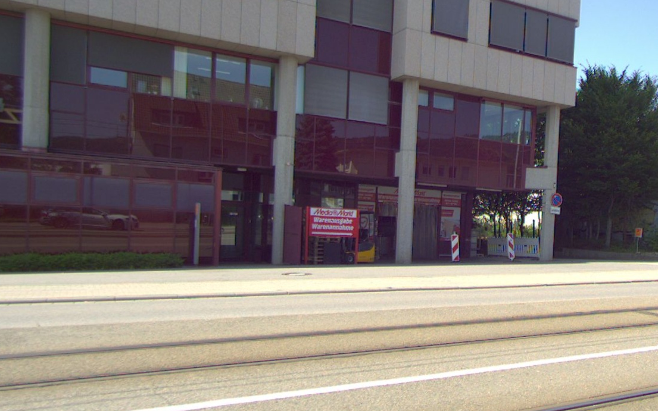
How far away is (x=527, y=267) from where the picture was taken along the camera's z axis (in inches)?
644

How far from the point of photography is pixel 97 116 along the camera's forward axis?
20.2 metres

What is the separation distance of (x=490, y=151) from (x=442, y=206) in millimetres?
5462

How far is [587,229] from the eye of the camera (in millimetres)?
31092

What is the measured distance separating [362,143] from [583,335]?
695 inches

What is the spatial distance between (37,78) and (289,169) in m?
7.82

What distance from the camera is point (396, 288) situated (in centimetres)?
1201

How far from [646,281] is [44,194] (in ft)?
53.9

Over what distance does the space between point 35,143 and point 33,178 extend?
1605 millimetres

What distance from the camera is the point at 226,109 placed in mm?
21615

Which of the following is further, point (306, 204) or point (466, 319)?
point (306, 204)

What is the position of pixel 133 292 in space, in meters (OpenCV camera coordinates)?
(-3.38, 1.50, 10.97)

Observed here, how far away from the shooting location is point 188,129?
21.1 metres

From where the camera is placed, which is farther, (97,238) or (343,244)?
(343,244)

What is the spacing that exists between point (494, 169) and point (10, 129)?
1787 cm

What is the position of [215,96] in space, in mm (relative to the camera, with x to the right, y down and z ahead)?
(-4591, -4382, 25937)

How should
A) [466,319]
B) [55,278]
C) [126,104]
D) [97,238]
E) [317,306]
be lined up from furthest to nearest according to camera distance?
[126,104] > [97,238] > [55,278] > [317,306] > [466,319]

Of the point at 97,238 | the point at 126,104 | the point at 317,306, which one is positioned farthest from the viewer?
the point at 126,104

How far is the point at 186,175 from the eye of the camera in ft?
63.2

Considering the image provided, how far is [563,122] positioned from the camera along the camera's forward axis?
29.5 m

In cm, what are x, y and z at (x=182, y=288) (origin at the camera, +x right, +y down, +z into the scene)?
(-265, 149, 1140)

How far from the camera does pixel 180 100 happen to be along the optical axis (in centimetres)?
2112

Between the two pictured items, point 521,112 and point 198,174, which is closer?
point 198,174
